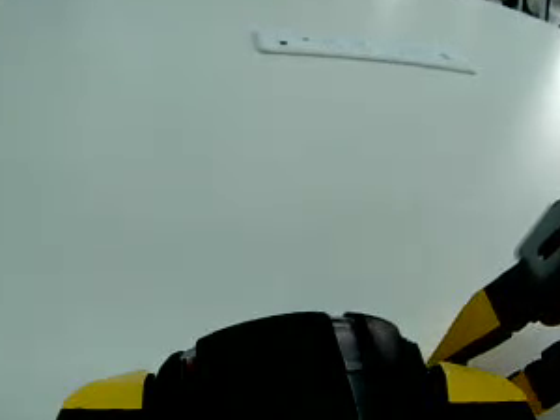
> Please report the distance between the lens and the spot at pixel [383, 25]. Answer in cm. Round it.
Somewhere near 53 centimetres.
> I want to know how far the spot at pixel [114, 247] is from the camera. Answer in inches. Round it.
The depth is 8 inches.
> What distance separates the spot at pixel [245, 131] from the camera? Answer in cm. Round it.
The depth is 29 centimetres.
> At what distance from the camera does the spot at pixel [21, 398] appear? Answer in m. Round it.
It's roughly 0.14 metres from the lens.
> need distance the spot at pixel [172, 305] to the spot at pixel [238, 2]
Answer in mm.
Just about 459 millimetres.
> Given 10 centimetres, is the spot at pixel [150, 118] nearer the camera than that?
no
